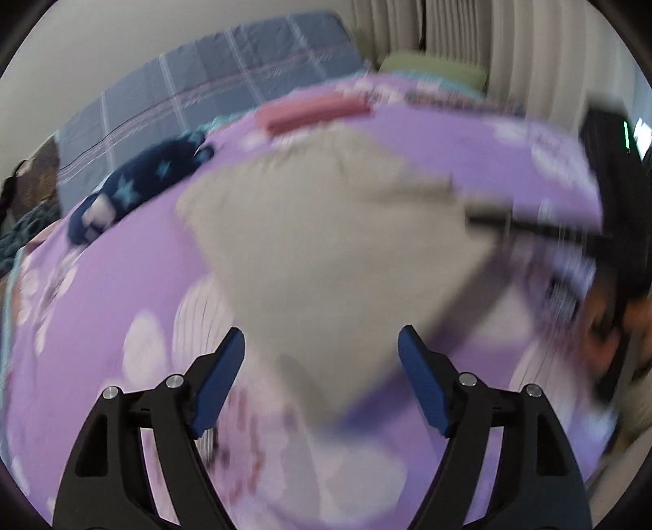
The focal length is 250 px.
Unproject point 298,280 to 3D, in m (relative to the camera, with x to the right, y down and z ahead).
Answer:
(-0.018, 0.011, 0.183)

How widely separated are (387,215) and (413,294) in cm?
7.9

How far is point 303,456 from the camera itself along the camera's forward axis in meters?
0.12

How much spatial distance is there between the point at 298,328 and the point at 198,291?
0.11 metres

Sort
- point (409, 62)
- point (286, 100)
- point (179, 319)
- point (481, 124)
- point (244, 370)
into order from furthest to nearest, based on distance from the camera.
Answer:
point (409, 62) > point (286, 100) > point (481, 124) > point (179, 319) > point (244, 370)

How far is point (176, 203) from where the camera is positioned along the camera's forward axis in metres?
0.31

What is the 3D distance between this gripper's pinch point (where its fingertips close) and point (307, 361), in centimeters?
3.3

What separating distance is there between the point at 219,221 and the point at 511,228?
24.8 cm

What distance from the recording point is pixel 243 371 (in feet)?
0.53

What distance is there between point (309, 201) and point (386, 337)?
0.494 feet

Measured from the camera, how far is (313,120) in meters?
0.39

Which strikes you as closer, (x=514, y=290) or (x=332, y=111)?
(x=514, y=290)

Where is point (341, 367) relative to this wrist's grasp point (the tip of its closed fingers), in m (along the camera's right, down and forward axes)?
(0.011, 0.026, 0.012)

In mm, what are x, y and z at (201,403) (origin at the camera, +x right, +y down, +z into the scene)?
(-41, 46, 68)

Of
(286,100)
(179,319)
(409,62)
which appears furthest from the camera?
(409,62)

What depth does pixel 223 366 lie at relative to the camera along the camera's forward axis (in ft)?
0.29

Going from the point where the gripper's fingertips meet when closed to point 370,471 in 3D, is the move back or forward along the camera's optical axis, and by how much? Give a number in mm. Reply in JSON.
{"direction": "back", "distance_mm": 20}

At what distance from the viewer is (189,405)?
0.211ft

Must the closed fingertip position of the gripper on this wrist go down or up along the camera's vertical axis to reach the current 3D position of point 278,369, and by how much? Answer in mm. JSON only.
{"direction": "down", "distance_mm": 34}

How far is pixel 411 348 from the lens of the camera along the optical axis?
0.10 meters

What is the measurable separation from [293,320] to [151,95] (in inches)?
43.12

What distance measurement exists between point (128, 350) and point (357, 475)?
0.727 feet

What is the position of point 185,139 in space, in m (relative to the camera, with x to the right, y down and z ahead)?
(-0.260, -0.237, 0.379)

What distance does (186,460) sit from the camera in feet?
0.13

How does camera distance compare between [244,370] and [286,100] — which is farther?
[286,100]

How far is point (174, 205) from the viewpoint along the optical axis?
0.31m

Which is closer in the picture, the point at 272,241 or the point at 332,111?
the point at 272,241
